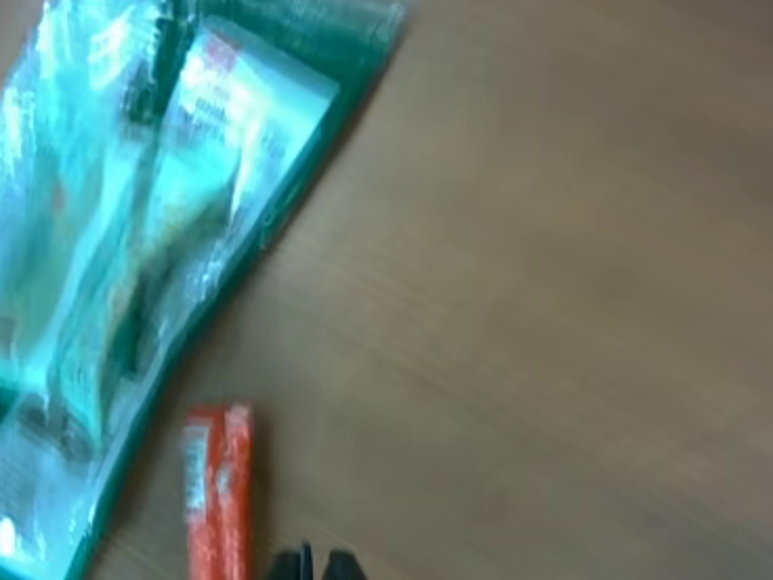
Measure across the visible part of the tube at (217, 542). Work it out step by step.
Real size ≈ 2.6 cm
Edge pixels: (187, 542), (253, 542)
Size in pixels = 253 − 187 = 66 px
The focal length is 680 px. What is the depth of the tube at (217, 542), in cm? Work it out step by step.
Depth = focal length × real size / size in pixels = 680 × 2.6 / 66 = 26.8 cm
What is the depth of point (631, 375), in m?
0.24
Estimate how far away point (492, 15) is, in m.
0.25
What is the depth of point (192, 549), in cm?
27.6
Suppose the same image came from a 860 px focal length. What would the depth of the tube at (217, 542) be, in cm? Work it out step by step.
Depth = focal length × real size / size in pixels = 860 × 2.6 / 66 = 33.9 cm
